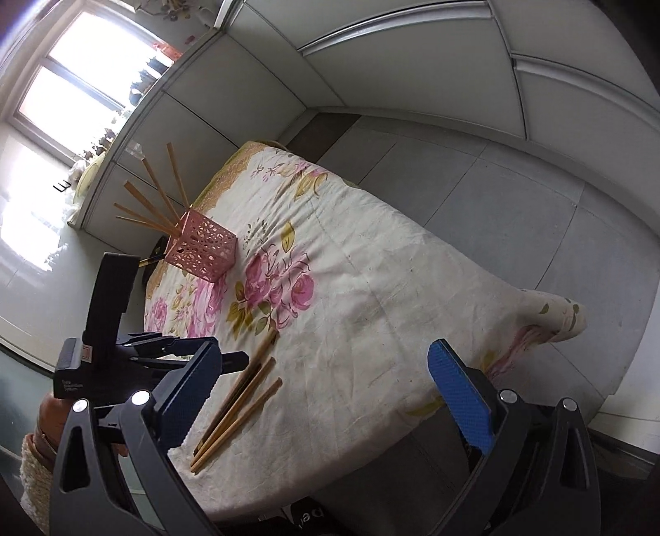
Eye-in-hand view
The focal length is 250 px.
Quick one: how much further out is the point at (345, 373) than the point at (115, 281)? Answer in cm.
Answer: 6.6 cm.
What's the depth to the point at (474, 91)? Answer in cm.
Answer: 37.1 cm.
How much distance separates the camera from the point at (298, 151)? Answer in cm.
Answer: 112.8 cm.
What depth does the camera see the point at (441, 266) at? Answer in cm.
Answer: 17.7 cm.
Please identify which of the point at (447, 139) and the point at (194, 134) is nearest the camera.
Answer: The point at (447, 139).
